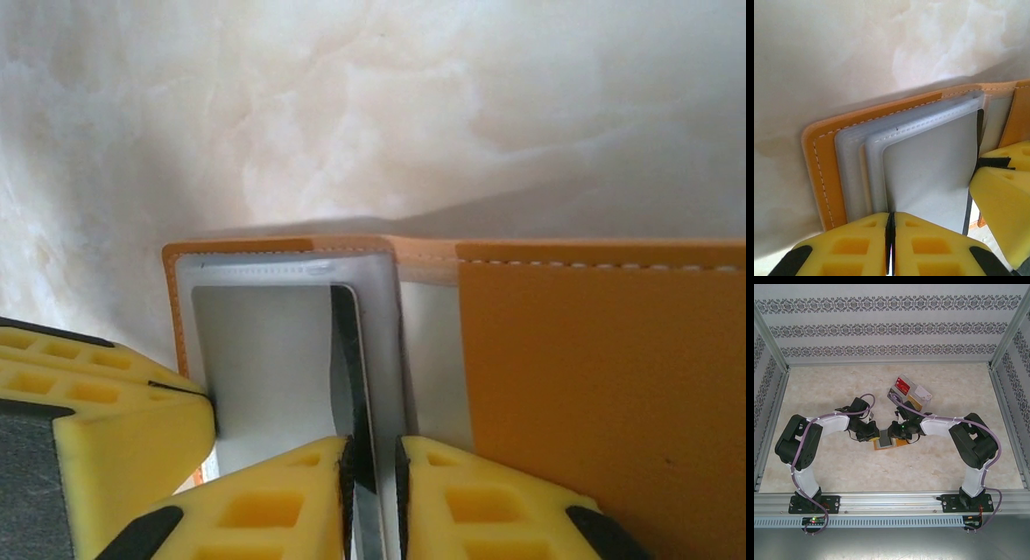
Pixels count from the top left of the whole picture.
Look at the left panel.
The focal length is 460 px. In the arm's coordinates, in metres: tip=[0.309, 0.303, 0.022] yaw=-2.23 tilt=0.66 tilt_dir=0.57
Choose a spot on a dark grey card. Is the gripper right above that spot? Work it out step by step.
Dark grey card: at (347, 373)
Spot straight below the gripper: (378, 455)
Error right in the image ≈ -0.008 m
Error up in the image ≈ 0.015 m
Image right, in the arm's axes = (cos(yaw), sin(yaw)) = (cos(-2.23), sin(-2.23)) = (-0.612, -0.790)
Image up, in the arm's axes = (-sin(yaw), cos(yaw)) = (0.790, -0.612)
Move = error right * image right + error up * image up = -0.008 * (-0.612, -0.790) + 0.015 * (0.790, -0.612) = (0.017, -0.003) m
New position = tip + move = (0.309, 0.303) + (0.017, -0.003) = (0.326, 0.300) m
Distance to move = sqrt(0.017^2 + (-0.003)^2) = 0.017 m
Lined up (within 0.02 m)? 0.017 < 0.02, so yes
